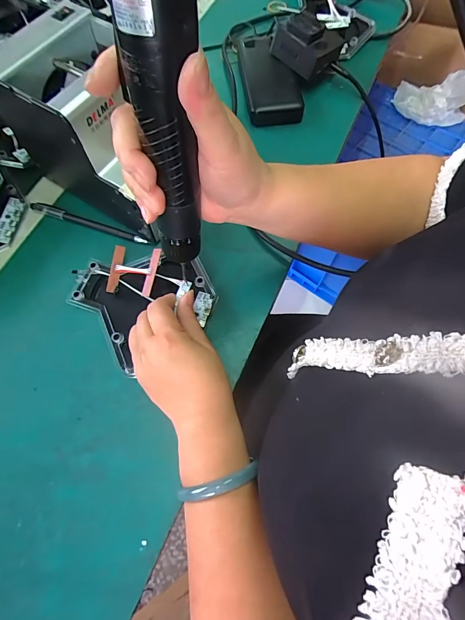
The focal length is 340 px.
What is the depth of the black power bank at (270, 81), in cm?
50.0
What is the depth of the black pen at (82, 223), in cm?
42.2
